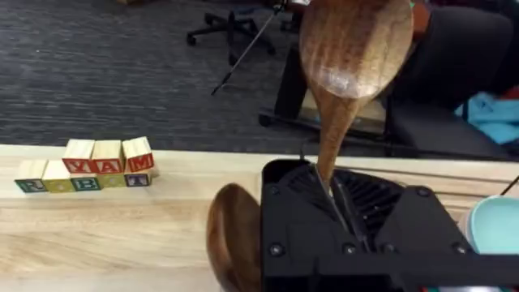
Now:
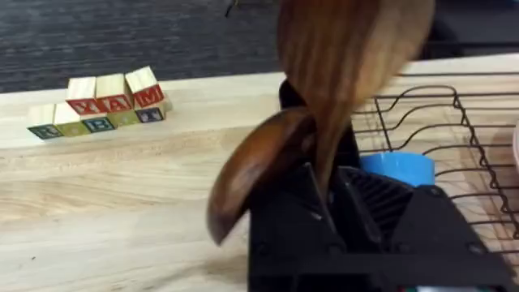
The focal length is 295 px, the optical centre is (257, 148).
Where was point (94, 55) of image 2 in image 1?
[78, 114]
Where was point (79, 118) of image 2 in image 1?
[69, 175]
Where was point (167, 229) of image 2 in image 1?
out of view
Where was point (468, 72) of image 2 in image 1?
[419, 171]
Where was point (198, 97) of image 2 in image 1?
[184, 168]
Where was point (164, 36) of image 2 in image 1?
[151, 105]
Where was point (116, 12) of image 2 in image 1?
[108, 78]
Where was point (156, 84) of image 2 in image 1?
[150, 153]
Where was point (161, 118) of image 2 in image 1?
[147, 183]
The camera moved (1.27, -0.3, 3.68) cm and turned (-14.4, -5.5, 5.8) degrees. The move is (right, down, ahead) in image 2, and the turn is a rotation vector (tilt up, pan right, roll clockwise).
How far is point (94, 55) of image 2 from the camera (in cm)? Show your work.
Match in image 1: (78, 114)
Lens distortion: small
Without the rotation = (78, 114) rotated by (14.4, 5.5, -5.8) degrees = (100, 57)
Disparity in x = 100 − 94 = 6 px, too small to triangulate
Depth ≈ 163.7 cm
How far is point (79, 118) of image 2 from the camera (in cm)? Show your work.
Match in image 1: (69, 175)
Lens distortion: small
Without the rotation = (69, 175) rotated by (14.4, 5.5, -5.8) degrees = (106, 118)
Disparity in x = 106 − 79 = 27 px
Pixels from centre = 106 − 257 = -151 px
Depth = (focal length × move right − pixels from centre × move ahead) / disparity = (295 × 1.27 − (-151) × 3.68) / 27 = (374.65 − (-555.68)) / 27 = 930.33 / 27 = 34.5 cm
